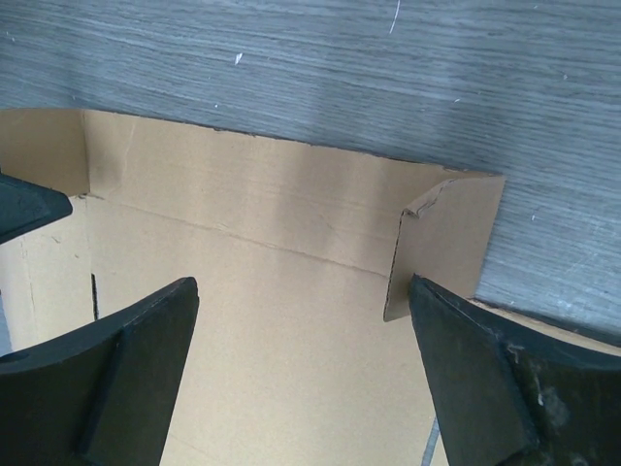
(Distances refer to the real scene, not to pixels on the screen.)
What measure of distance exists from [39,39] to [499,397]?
0.32 m

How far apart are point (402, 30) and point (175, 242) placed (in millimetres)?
178

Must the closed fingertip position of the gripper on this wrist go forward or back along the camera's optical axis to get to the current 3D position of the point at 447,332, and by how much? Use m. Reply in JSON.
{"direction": "back", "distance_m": 0.040}

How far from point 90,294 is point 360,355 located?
0.22m

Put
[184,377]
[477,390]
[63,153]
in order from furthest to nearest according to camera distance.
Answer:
[184,377], [63,153], [477,390]

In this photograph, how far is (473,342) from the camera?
92mm

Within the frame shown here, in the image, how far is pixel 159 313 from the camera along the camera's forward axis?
11.2 centimetres

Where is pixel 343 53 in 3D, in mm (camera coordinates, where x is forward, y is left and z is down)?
(177, -18, -86)

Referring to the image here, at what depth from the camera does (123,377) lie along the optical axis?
91 millimetres

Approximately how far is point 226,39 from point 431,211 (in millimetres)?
140

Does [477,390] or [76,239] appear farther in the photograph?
[76,239]

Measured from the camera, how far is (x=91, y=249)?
11.14 inches

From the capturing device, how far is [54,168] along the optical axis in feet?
0.78

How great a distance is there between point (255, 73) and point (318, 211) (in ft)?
0.26

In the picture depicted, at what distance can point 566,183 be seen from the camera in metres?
0.15

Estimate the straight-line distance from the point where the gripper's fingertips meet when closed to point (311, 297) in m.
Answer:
0.07

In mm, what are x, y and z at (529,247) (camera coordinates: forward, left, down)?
(166, -98, 4)

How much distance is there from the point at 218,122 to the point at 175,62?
0.04 meters

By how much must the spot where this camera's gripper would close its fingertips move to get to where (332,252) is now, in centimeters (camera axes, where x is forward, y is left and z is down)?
(5.5, -1.7, -1.0)

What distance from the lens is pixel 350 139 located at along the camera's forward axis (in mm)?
186

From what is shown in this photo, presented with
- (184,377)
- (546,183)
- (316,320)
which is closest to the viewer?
(546,183)

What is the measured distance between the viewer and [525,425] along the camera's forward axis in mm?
71

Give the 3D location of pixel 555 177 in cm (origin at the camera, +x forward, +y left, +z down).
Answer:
(15.6, -10.3, -2.5)

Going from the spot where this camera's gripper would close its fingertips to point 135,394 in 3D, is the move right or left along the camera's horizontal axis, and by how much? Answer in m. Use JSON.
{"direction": "left", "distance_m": 0.041}

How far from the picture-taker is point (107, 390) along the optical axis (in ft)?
0.27

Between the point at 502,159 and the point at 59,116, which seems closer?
the point at 502,159

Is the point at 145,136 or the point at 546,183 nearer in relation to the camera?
the point at 546,183
